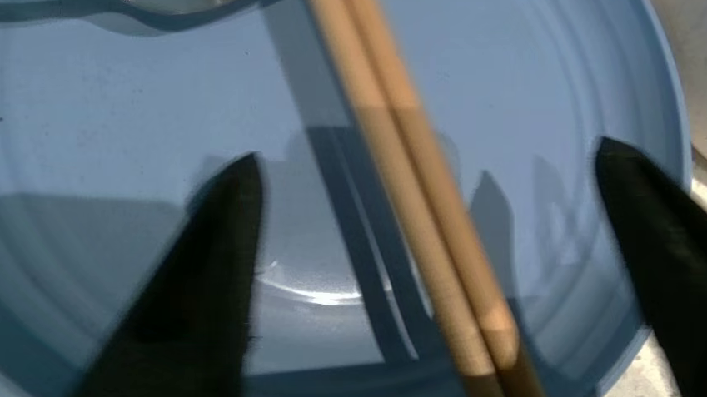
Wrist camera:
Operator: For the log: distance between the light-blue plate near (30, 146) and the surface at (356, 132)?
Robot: 7.9 cm.
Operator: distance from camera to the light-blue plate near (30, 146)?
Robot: 12.8 cm.
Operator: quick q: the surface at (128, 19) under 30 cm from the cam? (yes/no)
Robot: Yes.
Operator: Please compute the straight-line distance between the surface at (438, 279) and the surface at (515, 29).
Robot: 10.1 cm.
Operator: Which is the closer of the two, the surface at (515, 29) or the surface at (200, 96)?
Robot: The surface at (200, 96).
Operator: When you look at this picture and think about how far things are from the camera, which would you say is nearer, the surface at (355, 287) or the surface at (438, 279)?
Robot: The surface at (438, 279).
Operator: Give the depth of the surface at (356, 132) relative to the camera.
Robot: 15.4 cm.
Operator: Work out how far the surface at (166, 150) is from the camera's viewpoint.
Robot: 13.9 cm.
